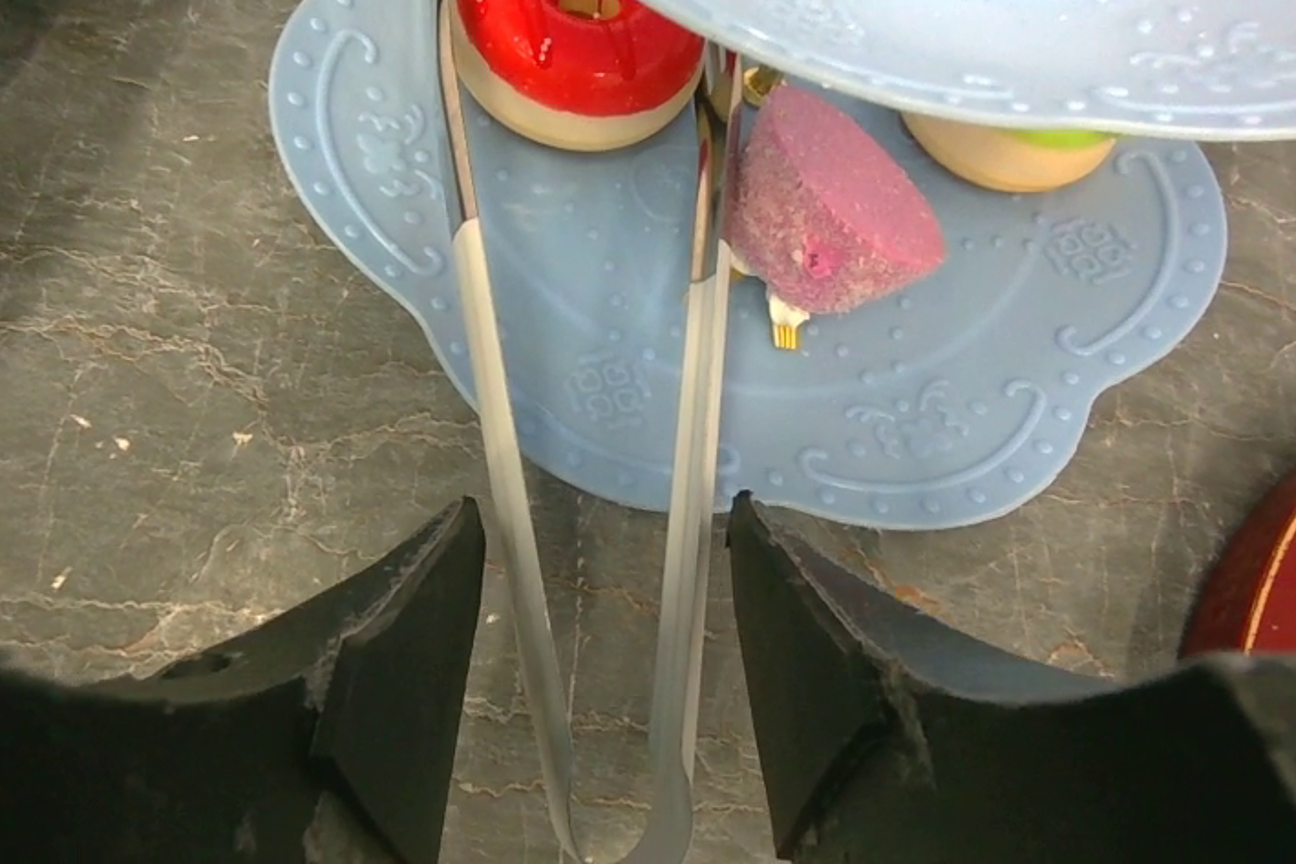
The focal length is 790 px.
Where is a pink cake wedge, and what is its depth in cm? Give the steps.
Pixel: (836, 238)
Edge pixels: (766, 99), (867, 302)
Size in the image = √((867 - 766)² + (302 - 99)²) = 227 px
Physical size ≈ 5.4 cm
Distance = focal length · physical size / size in the image = 790 · 5.4 / 227 = 18.8 cm
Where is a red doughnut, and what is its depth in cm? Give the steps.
Pixel: (582, 79)
Edge pixels: (459, 69), (699, 69)
Size in the image = 699 - 459 = 240 px
Physical size ≈ 6.0 cm
Distance = focal length · physical size / size in the image = 790 · 6.0 / 240 = 19.8 cm
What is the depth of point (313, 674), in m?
0.072
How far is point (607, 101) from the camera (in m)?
0.193
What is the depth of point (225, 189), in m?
0.201
